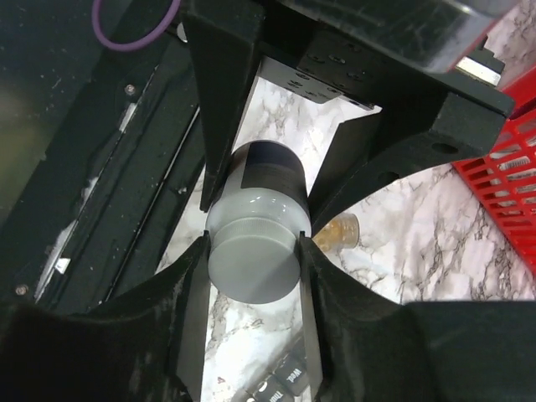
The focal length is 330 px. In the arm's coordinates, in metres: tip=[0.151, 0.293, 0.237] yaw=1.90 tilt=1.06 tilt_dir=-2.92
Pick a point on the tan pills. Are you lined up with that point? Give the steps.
Tan pills: pixel (337, 234)
Going straight down, the gripper lands at: (256, 246)
Gap right in the image ~ 0.113 m
Gap up in the image ~ 0.021 m
Image right, in the arm's axes = (cos(yaw), sin(yaw)) = (cos(1.90), sin(1.90)) = (-0.323, 0.946)
Image up, in the arm's axes = (-sin(yaw), cos(yaw)) = (-0.946, -0.323)
Move = gap right * image right + gap up * image up = 0.113 * (-0.323, 0.946) + 0.021 * (-0.946, -0.323) = (-0.056, 0.100) m
Goal = tip + move = (0.151, 0.293) + (-0.056, 0.100) = (0.095, 0.393) m
Distance to move = sqrt((-0.056)**2 + 0.100**2) = 0.115 m
Lined up (within 0.02 m)? 0.115 >= 0.02, so no
